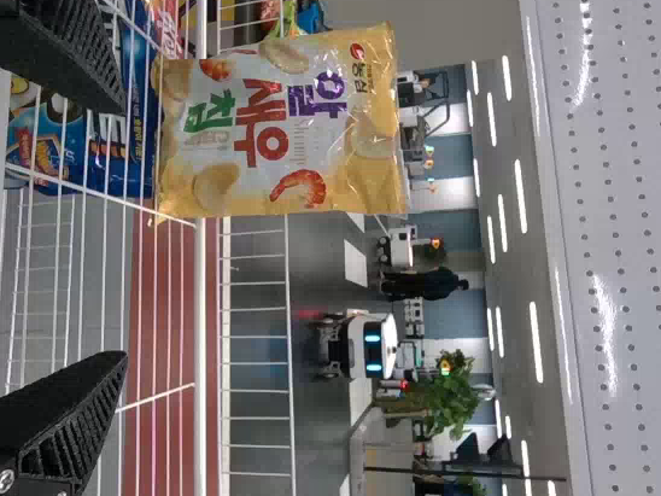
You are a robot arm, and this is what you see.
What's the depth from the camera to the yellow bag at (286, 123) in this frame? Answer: ~412 mm
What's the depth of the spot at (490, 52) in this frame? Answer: ~2252 mm
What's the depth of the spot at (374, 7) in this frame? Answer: ~2024 mm
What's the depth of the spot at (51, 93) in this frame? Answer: ~424 mm
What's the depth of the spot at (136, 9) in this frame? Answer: ~452 mm
